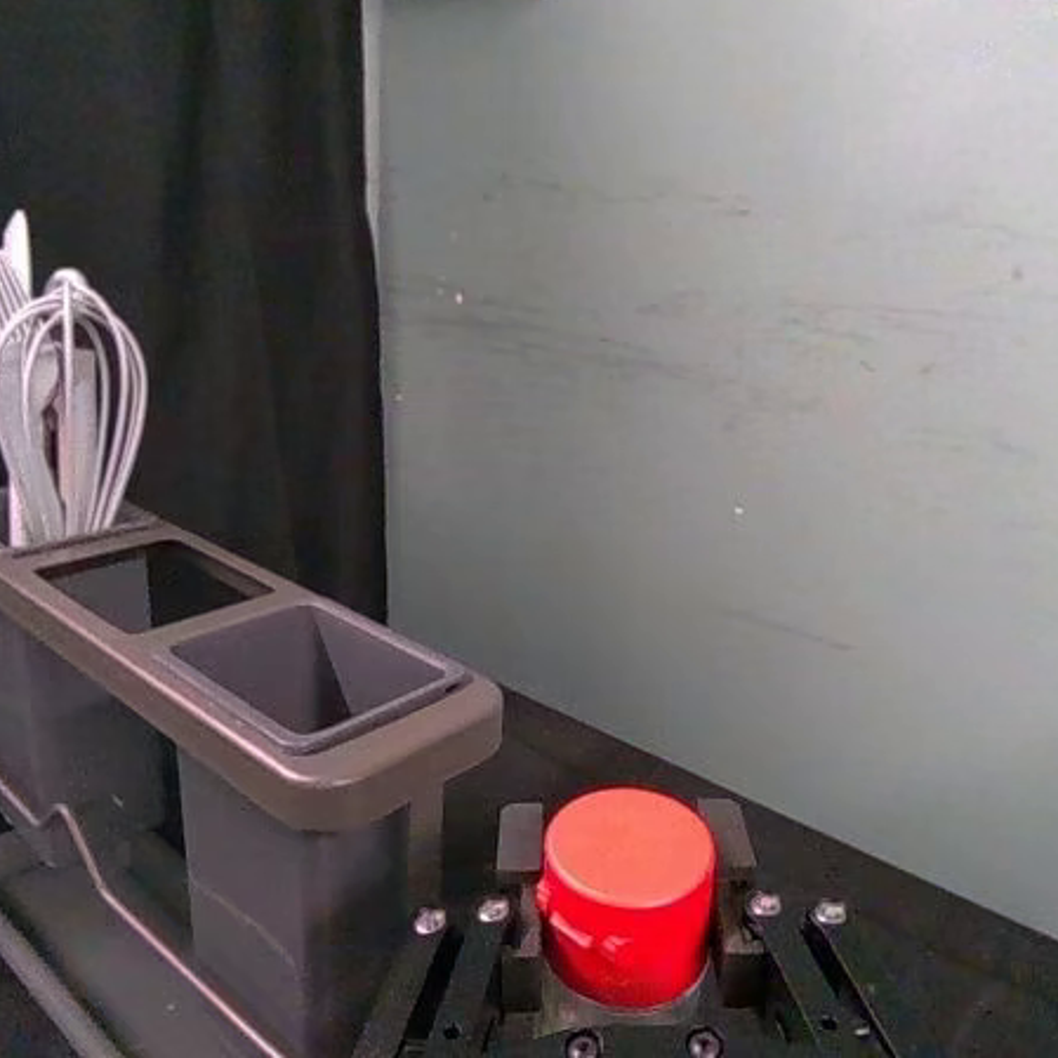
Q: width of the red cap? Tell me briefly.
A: Looks like 1.0 inches.
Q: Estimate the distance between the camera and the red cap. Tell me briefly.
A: It's about 5.2 inches away.
